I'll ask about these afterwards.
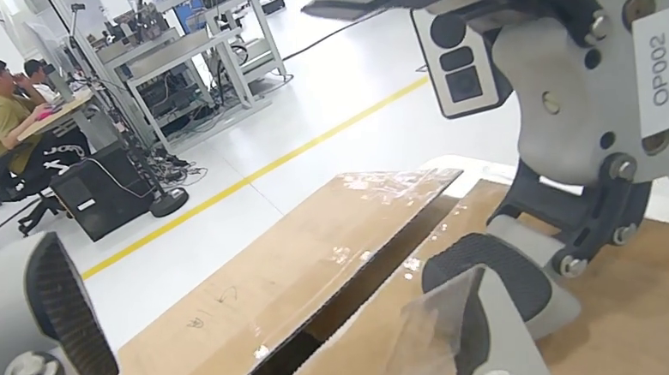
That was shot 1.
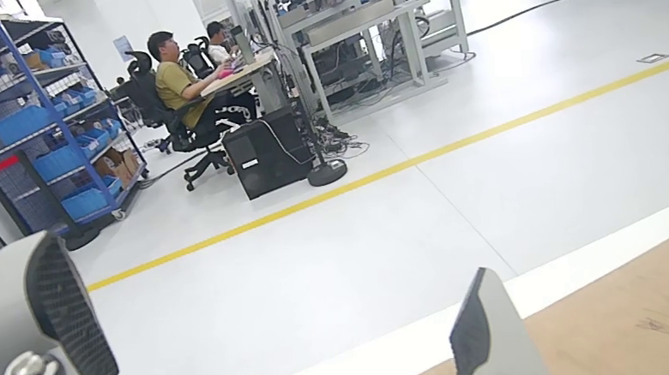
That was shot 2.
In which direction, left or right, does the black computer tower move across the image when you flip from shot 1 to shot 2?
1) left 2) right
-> 2
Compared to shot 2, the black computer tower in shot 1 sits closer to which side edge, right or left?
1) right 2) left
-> 2
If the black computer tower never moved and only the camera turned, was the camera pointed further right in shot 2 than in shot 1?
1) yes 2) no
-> 2
